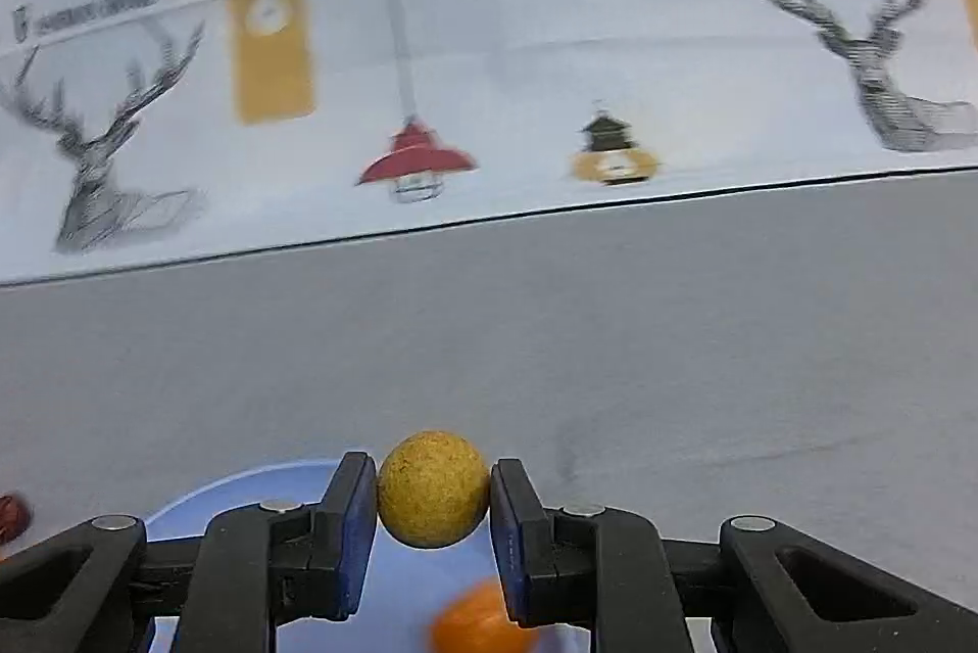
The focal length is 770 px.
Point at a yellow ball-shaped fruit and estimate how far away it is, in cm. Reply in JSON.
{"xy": [432, 491], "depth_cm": 13.4}
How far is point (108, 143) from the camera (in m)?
0.567
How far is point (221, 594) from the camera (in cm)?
7.6
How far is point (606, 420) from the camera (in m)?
0.347
